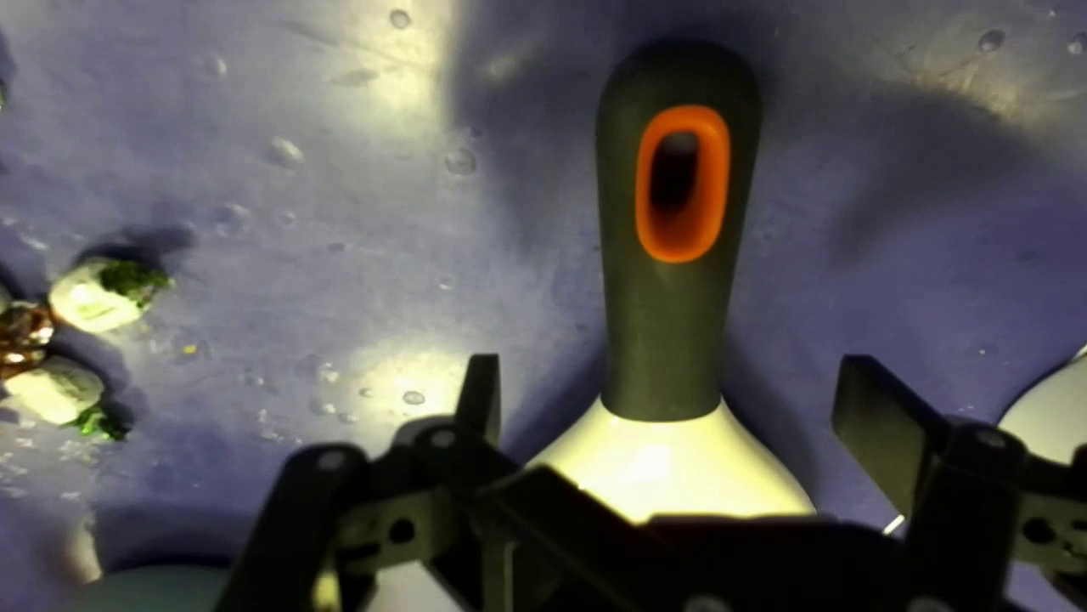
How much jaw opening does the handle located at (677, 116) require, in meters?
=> Looks like 0.035 meters.
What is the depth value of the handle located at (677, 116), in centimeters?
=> About 13.4 centimeters from the camera.
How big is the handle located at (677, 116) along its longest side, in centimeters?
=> It's 10.7 centimeters long.
